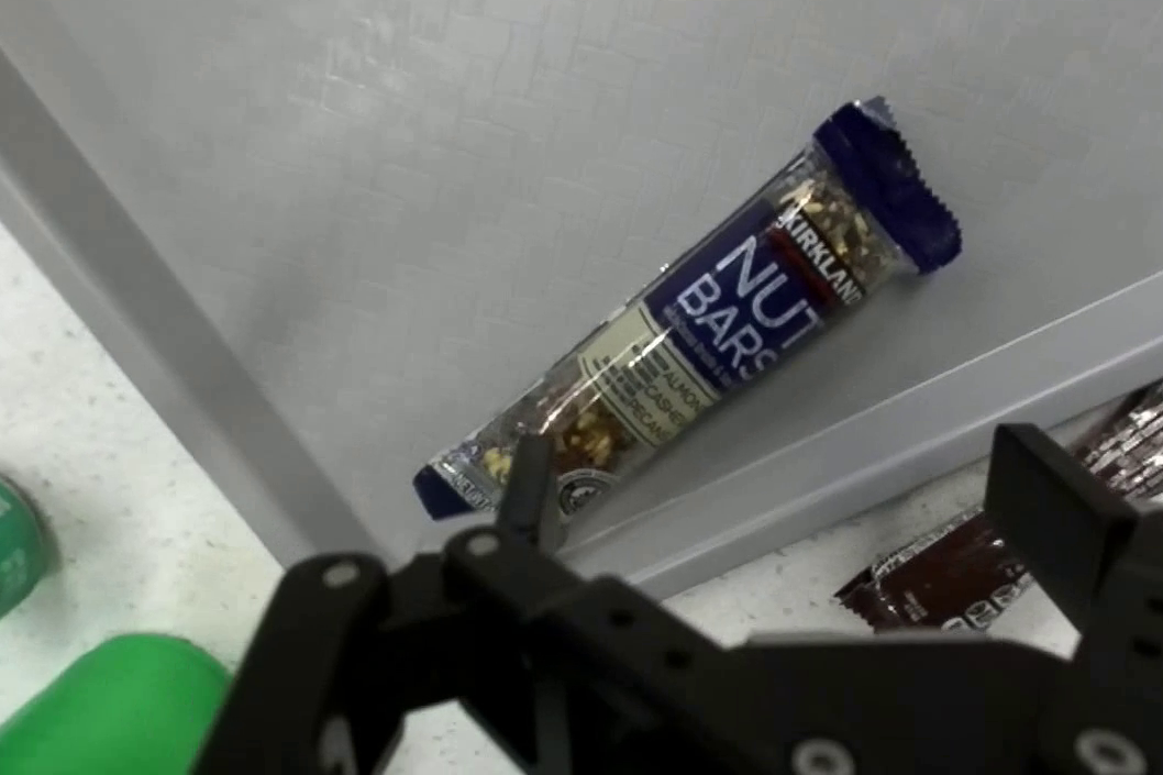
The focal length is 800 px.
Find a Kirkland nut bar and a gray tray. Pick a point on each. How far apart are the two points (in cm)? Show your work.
Kirkland nut bar: at (842, 227), depth ≈ 19.5 cm
Gray tray: at (339, 185), depth ≈ 20.9 cm
Difference in the image plane ≈ 12.8 cm
Depth difference = 20.9 − 19.5 = 1.4 cm
Straight-line distance = √(difference in the image plane² + depth difference²) = √(12.8² + 1.4²) = 12.9 cm
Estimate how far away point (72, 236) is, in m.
0.201
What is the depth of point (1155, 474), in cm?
21.2
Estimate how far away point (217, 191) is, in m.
0.209
